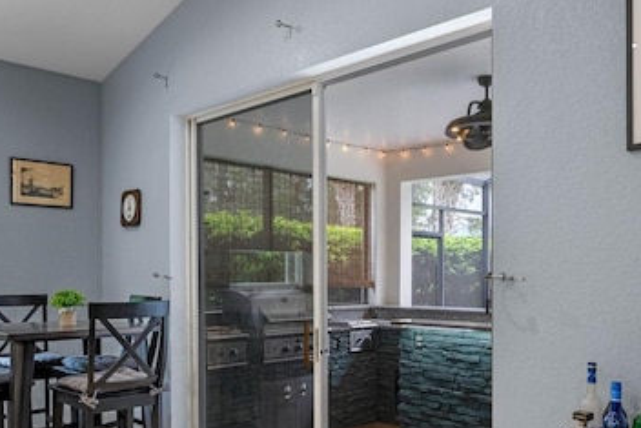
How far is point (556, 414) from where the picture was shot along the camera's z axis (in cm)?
222

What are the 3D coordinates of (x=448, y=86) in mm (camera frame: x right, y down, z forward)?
(891, -874, 4401)

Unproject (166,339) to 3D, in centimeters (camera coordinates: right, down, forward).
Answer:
(-78, 64, 324)

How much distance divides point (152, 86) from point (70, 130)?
826 millimetres

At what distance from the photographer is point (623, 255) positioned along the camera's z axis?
209 centimetres

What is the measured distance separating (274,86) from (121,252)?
190 centimetres

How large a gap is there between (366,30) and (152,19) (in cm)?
193

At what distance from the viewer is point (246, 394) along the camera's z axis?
3725mm

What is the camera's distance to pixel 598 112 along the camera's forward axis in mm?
2179

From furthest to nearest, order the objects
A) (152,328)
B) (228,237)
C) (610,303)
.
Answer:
(228,237), (152,328), (610,303)

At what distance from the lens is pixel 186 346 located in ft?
13.6

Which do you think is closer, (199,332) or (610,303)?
(610,303)

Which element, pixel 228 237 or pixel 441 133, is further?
pixel 441 133

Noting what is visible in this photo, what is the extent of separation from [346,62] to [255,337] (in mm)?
1642

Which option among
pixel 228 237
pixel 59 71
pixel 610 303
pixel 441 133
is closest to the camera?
pixel 610 303

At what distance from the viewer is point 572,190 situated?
88.1 inches

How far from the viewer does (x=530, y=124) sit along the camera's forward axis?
2368 millimetres

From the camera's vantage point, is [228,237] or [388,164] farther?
[388,164]

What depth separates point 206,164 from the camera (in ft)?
13.8

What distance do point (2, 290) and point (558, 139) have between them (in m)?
3.75

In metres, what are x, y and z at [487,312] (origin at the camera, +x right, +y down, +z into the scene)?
(1.40, 0.83, 5.19)

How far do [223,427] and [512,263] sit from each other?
233 cm

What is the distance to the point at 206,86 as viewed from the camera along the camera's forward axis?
3958 millimetres
